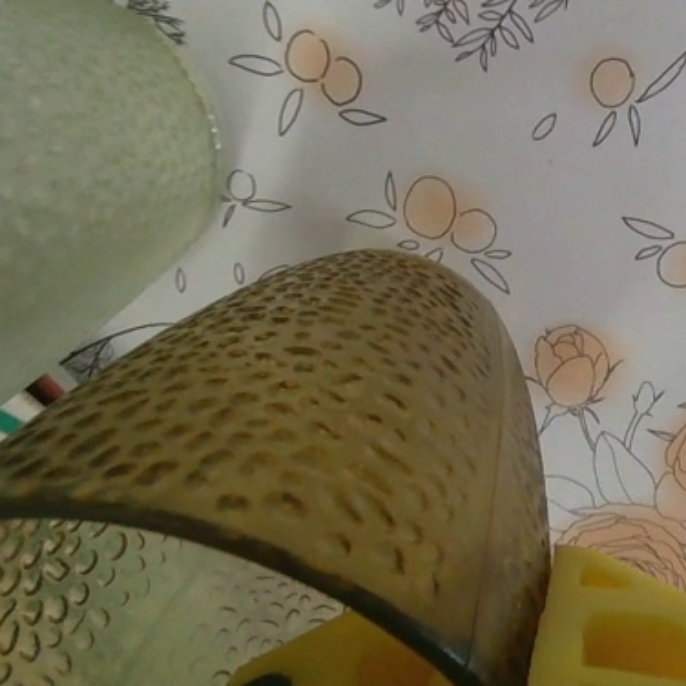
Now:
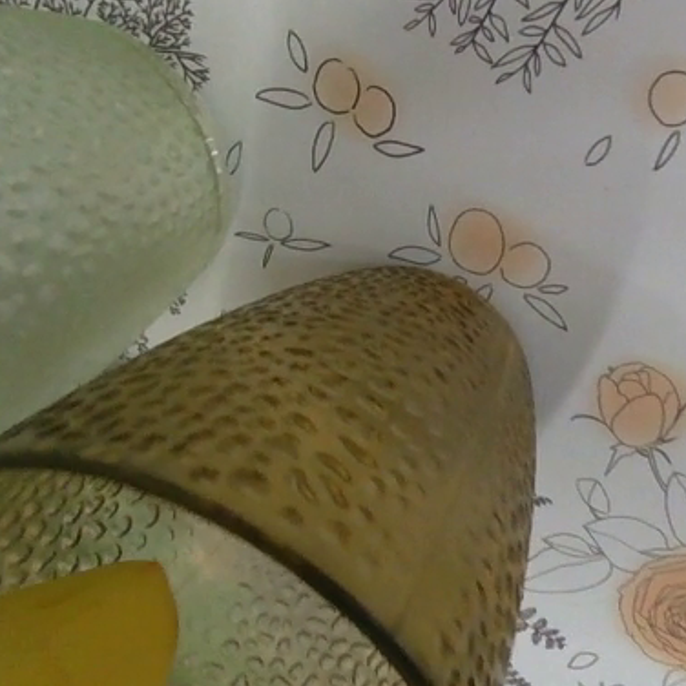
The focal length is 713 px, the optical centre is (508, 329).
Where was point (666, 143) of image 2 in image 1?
[604, 122]
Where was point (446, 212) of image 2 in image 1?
[403, 179]
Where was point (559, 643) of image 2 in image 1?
hidden
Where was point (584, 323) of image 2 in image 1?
[525, 287]
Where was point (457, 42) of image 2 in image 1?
[422, 22]
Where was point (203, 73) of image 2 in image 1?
[179, 37]
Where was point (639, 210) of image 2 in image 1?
[578, 182]
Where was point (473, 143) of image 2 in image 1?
[432, 115]
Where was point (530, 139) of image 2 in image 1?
[483, 113]
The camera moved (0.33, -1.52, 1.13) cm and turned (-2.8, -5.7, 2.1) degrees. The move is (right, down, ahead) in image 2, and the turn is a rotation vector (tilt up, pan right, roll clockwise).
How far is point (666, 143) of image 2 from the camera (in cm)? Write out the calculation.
Same point in image 1: (604, 122)
Lens distortion: small
With the camera's turn undone = (604, 122) rotated by (2.8, 5.7, -2.1) degrees = (671, 75)
Parallax in y = 75 - 143 = -68 px
Pixels from centre = 75 - 329 = -254 px
Depth = (focal length × move down - pixels from centre × move ahead) / parallax = (713 × (-1.52) - (-254) × 1.13) / (-68) = (-1083.76 - (-287.02)) / (-68) = -796.74 / (-68) = 11.7 cm
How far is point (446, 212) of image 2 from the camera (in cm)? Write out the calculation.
Same point in image 1: (403, 179)
Lens distortion: small
With the camera's turn undone = (403, 179) rotated by (2.8, 5.7, -2.1) degrees = (468, 147)
Parallax in y = 147 - 212 = -65 px
Pixels from centre = 147 - 329 = -182 px
Depth = (focal length × move down - pixels from centre × move ahead) / parallax = (713 × (-1.52) - (-182) × 1.13) / (-65) = (-1083.76 - (-205.66)) / (-65) = -878.1 / (-65) = 13.5 cm
